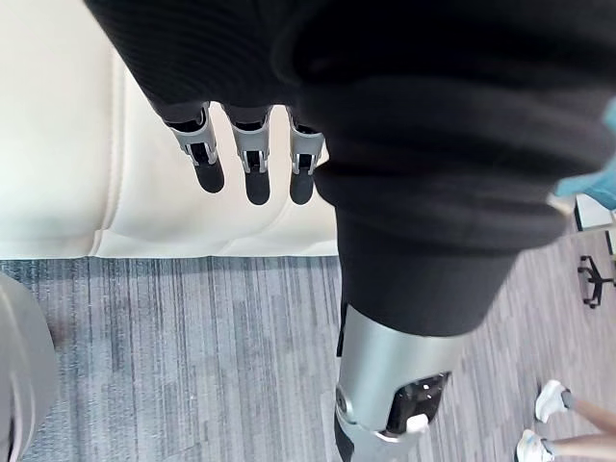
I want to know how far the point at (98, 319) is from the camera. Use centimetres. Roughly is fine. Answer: 51 centimetres
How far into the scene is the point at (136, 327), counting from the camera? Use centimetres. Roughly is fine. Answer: 55 centimetres
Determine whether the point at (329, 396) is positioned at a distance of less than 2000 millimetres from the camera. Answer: yes
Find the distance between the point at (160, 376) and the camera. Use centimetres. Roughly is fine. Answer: 56 centimetres
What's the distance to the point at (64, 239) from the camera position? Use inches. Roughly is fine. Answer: 12 inches
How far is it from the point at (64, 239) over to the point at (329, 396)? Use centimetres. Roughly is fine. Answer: 73 centimetres
